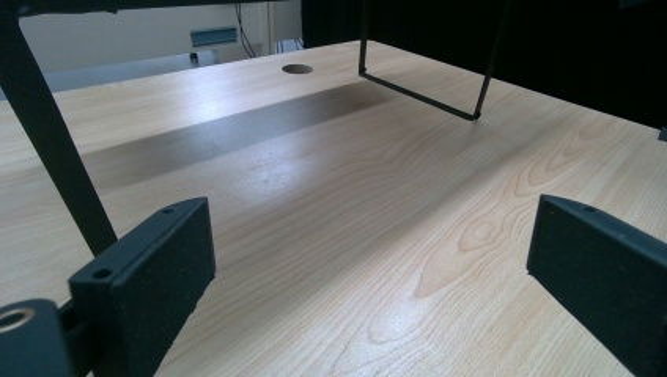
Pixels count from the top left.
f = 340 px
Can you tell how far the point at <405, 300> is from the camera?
0.154 metres
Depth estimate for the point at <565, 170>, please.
0.260 metres
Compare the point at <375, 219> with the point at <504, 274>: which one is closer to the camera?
The point at <504, 274>
